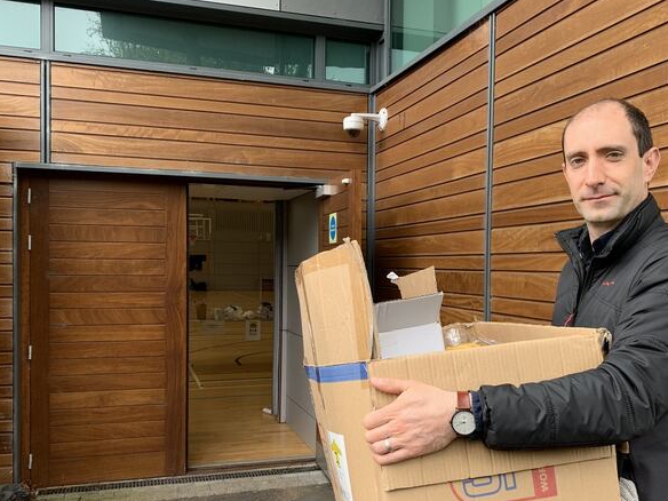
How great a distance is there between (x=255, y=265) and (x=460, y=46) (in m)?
8.16

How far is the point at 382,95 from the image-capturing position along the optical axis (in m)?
4.28

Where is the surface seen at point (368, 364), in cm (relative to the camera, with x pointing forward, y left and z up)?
(89, -5, -17)

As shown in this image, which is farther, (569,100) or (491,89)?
(491,89)

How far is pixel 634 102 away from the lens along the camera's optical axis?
81.9 inches

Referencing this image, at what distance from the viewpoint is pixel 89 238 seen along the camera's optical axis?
412cm

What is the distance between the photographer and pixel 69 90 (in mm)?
3933

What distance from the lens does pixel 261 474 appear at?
437 centimetres

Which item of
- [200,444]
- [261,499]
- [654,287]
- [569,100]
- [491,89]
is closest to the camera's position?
[654,287]

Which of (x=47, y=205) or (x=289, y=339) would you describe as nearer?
(x=47, y=205)

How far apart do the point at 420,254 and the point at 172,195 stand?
1.80 meters

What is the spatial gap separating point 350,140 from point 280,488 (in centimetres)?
249

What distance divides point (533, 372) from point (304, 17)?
3827 millimetres

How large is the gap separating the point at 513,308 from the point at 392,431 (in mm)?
2022

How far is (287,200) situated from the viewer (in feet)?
18.1

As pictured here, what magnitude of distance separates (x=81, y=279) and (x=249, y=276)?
6679mm

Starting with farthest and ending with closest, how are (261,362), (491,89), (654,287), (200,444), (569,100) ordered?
(261,362), (200,444), (491,89), (569,100), (654,287)

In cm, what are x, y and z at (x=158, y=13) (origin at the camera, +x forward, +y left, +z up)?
(417, 118, 161)

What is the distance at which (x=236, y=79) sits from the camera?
419cm

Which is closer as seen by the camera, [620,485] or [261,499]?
[620,485]

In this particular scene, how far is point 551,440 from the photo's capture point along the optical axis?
84 centimetres

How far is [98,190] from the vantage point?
4.13 metres

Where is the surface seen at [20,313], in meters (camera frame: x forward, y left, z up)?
(3.91, 1.96, -0.40)
